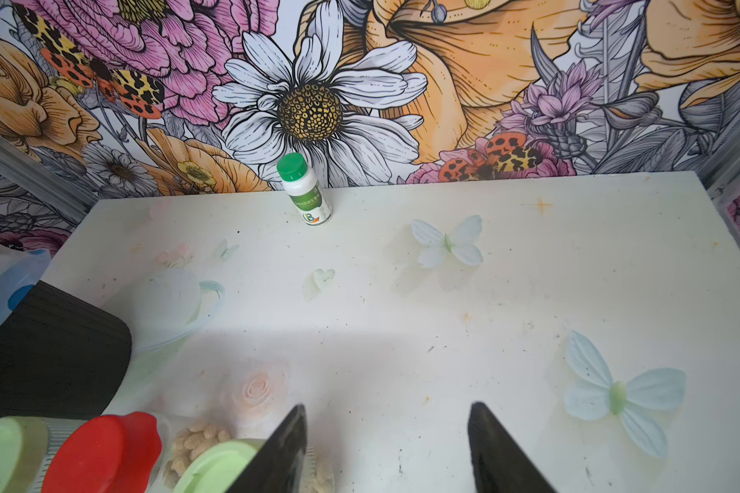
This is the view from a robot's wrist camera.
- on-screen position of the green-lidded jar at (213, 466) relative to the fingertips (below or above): below
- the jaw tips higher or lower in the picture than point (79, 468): higher
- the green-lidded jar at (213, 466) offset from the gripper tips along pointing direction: 4.6 cm
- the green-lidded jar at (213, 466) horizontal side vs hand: left
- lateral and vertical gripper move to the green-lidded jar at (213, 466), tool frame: left 12.0 cm / down 11.6 cm
